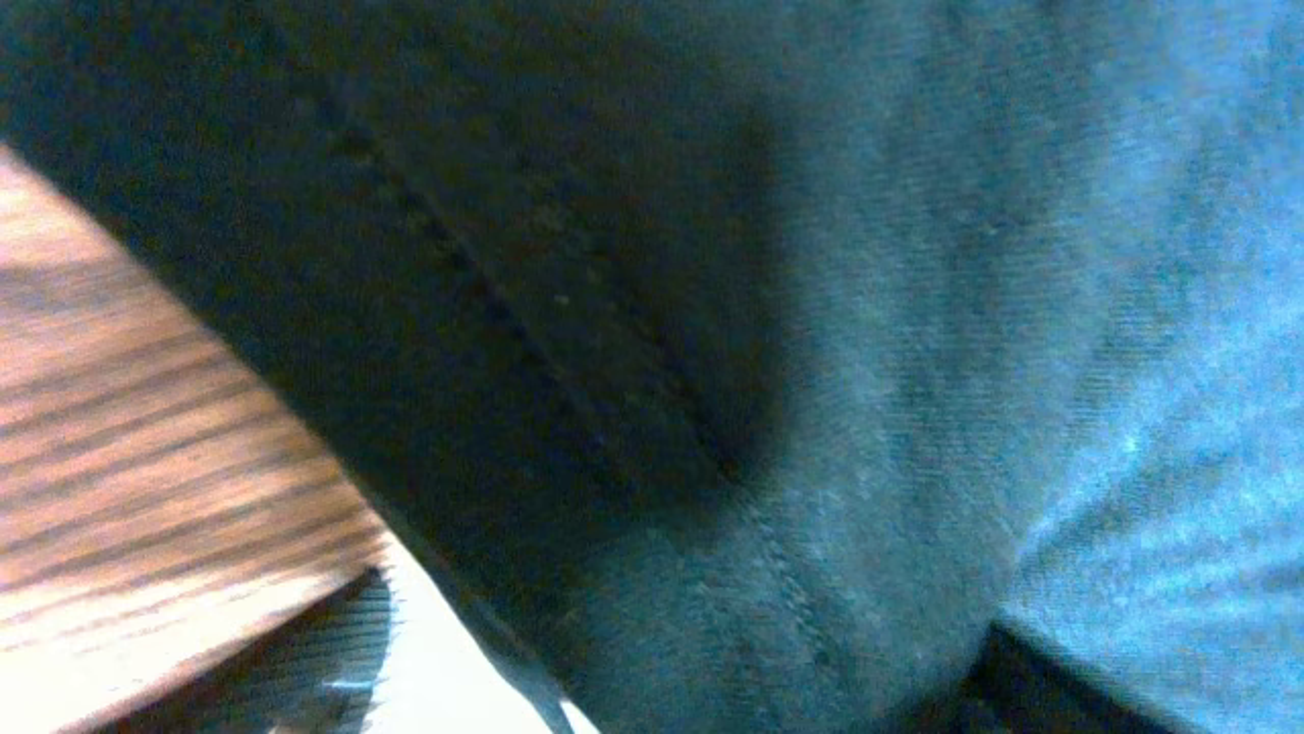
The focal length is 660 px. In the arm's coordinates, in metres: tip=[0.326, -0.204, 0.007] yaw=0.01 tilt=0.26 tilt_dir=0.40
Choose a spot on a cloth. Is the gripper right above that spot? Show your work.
Cloth: pixel (763, 302)
Going straight down, the gripper lands at: (636, 569)
Offset right in the picture ≈ 0.020 m
Offset up in the picture ≈ 0.040 m
Picture right, in the arm's axes = (cos(yaw), sin(yaw)) = (cos(0.01), sin(0.01)) = (1.000, 0.010)
Picture up, in the arm's axes = (-sin(yaw), cos(yaw)) = (-0.010, 1.000)
Move = offset right * picture right + offset up * picture up = 0.020 * (1.000, 0.010) + 0.040 * (-0.010, 1.000) = (0.020, 0.040) m
New position = tip + move = (0.326, -0.204) + (0.020, 0.040) = (0.346, -0.164) m
Distance to move = sqrt(0.020^2 + 0.040^2) = 0.045 m
Lined up (within 0.02 m)? 0.045 >= 0.02, so no
